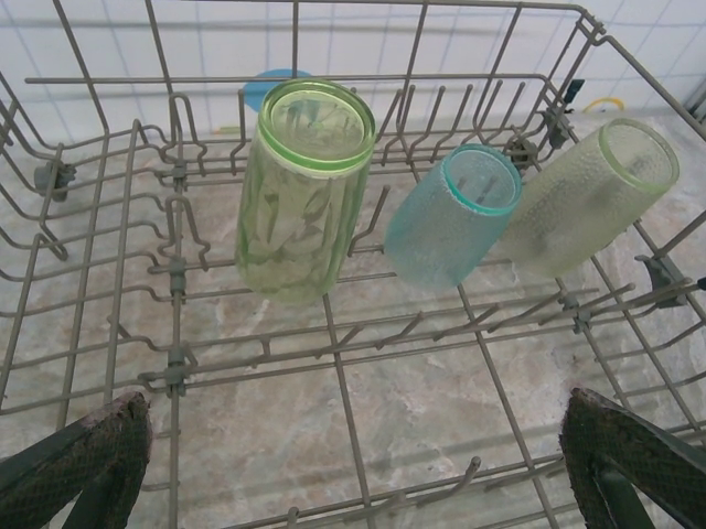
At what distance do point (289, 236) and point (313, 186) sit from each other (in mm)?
44

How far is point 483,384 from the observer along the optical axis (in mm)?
340

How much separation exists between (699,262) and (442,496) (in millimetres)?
381

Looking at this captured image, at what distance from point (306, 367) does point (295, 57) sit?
305 millimetres

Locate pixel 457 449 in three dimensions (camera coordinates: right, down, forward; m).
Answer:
(0.076, 0.131, 0.309)

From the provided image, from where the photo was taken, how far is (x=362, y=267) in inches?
15.43

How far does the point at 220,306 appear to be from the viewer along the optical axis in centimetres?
35.4

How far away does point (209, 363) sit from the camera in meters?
0.327

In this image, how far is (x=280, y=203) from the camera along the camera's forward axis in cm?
23.1

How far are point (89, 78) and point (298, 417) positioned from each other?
0.330 m

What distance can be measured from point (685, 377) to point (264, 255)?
0.366 m

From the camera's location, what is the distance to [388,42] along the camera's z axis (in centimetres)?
47.2

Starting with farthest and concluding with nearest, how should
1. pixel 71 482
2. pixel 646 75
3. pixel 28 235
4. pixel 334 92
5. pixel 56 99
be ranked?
pixel 56 99, pixel 28 235, pixel 646 75, pixel 334 92, pixel 71 482

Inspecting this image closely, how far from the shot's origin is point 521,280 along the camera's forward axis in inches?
15.96

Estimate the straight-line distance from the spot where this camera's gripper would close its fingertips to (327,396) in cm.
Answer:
23.5

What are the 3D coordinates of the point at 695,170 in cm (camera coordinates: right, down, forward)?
(43.5, -12.2, 54.1)

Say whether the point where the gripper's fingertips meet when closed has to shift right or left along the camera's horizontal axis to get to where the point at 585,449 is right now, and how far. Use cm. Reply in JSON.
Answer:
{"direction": "right", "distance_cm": 4.6}

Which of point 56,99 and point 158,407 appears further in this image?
point 56,99

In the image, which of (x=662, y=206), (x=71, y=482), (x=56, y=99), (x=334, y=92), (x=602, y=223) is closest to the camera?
(x=71, y=482)

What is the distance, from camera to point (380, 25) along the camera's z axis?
0.455 meters

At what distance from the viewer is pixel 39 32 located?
0.384 metres

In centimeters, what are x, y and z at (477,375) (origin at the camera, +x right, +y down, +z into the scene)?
(10.0, 8.7, 34.4)

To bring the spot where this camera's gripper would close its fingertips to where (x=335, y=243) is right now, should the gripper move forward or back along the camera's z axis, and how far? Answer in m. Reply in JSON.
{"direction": "forward", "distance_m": 0.172}

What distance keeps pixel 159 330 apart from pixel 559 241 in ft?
1.034

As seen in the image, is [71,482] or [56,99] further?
[56,99]

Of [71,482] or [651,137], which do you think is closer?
[71,482]

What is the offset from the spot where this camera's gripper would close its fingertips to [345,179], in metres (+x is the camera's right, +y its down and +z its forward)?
(-0.004, -0.077, 0.123)
